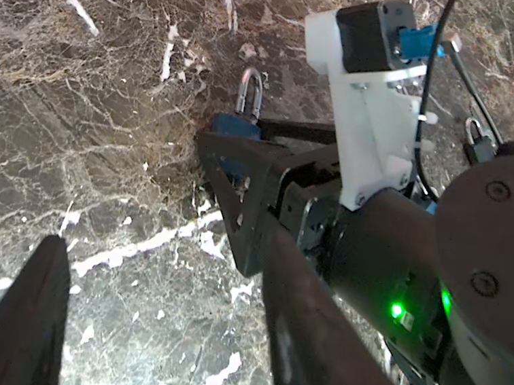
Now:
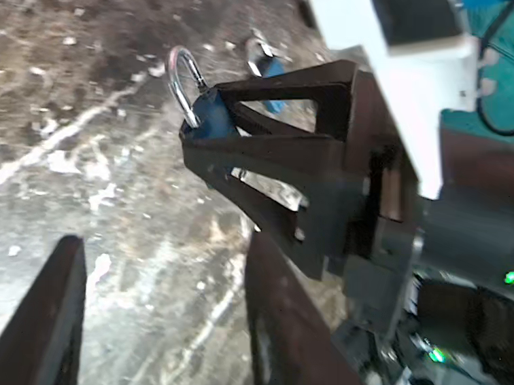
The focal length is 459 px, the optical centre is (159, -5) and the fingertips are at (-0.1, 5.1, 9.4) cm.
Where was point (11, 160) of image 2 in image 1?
[170, 227]
